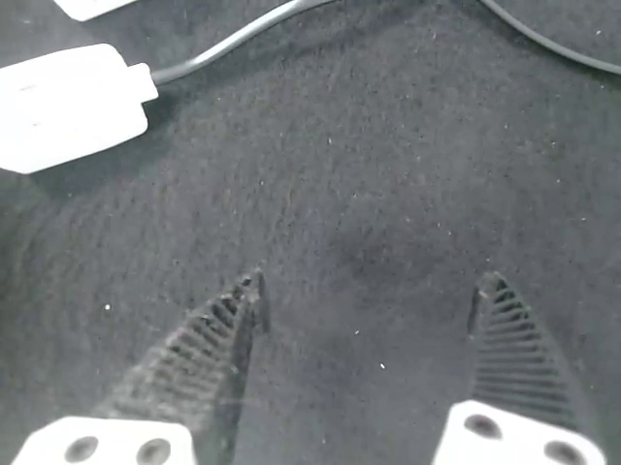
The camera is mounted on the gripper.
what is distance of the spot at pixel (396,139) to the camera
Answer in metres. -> Approx. 0.164 metres
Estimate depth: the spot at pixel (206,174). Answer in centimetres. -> Approx. 16.2 centimetres
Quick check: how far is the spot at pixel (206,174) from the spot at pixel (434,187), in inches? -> Approx. 3.3 inches
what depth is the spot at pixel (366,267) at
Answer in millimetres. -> Approx. 164 millimetres
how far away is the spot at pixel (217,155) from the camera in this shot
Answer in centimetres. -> Approx. 16.2 centimetres
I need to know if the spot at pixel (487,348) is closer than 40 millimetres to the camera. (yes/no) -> No
